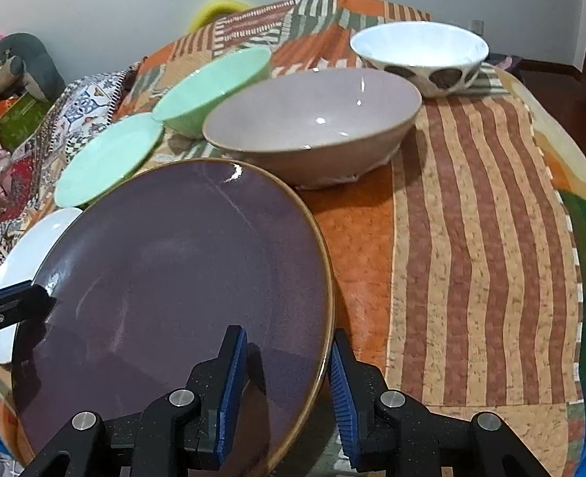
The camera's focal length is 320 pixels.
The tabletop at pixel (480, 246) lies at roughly seventeen centimetres from the camera.
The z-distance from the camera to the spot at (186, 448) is six centimetres.
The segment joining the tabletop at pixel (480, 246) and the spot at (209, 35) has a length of seventy-six centimetres.
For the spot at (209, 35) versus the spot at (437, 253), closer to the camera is the spot at (437, 253).
